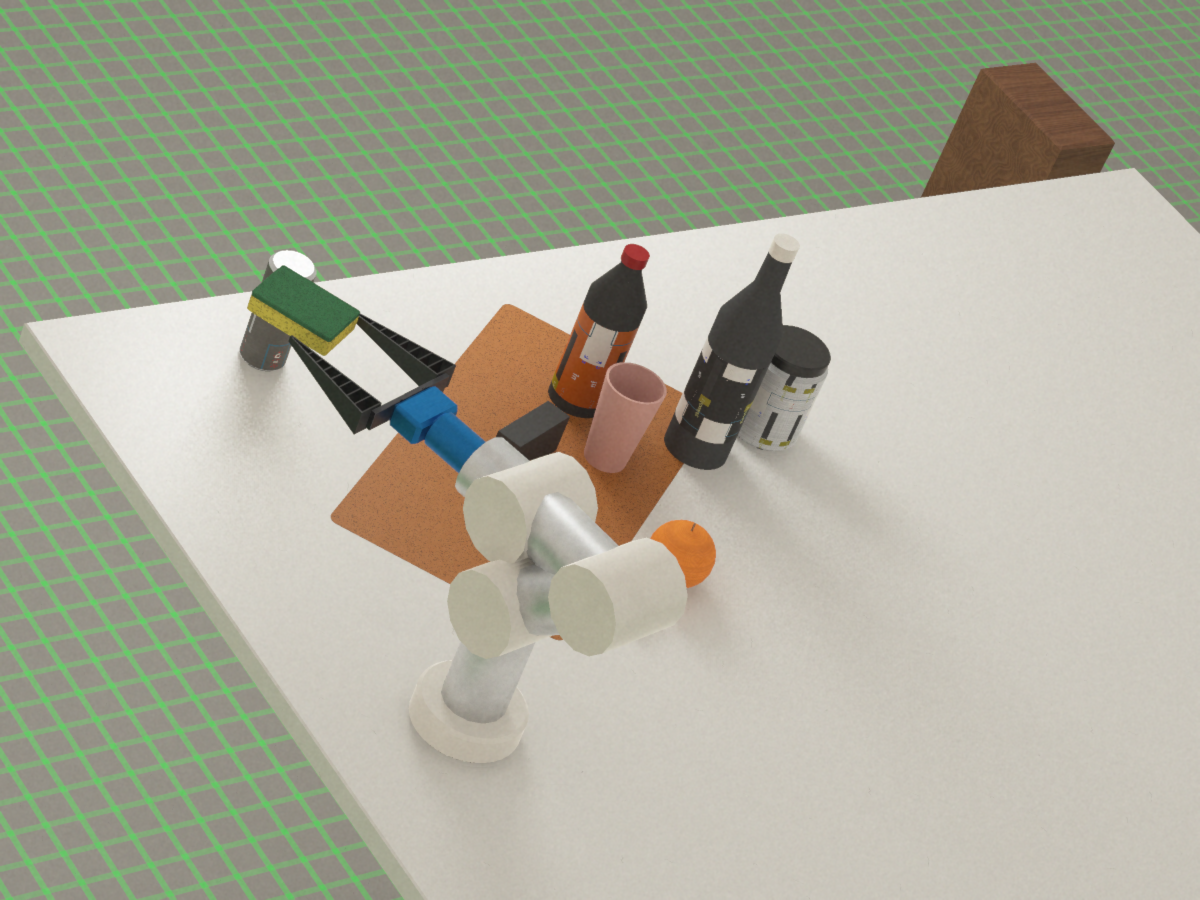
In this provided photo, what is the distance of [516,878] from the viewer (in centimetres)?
339.8

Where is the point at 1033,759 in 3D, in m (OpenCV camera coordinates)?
(0.465, 0.332, 3.786)

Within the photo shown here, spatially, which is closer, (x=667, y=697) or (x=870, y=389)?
(x=667, y=697)

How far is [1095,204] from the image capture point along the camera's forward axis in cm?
471.4

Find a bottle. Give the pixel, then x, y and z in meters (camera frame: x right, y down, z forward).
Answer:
(732,365), at (0.146, -0.093, 3.896)

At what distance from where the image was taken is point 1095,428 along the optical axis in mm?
4308

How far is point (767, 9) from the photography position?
6391 mm

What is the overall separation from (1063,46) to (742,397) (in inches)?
113.99

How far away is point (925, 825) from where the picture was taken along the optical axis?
3648 millimetres

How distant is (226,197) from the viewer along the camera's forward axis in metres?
5.415

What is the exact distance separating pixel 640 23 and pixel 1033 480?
221.9 centimetres

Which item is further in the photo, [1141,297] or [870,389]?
[1141,297]

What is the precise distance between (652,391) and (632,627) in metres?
0.659

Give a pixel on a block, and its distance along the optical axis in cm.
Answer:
(536,431), 385.8 cm

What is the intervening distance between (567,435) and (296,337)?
505 mm

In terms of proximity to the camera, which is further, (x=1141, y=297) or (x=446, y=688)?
(x=1141, y=297)

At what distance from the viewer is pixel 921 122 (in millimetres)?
6261

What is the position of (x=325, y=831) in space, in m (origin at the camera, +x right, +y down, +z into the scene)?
(-0.346, 0.481, 4.451)

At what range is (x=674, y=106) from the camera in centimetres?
603.5
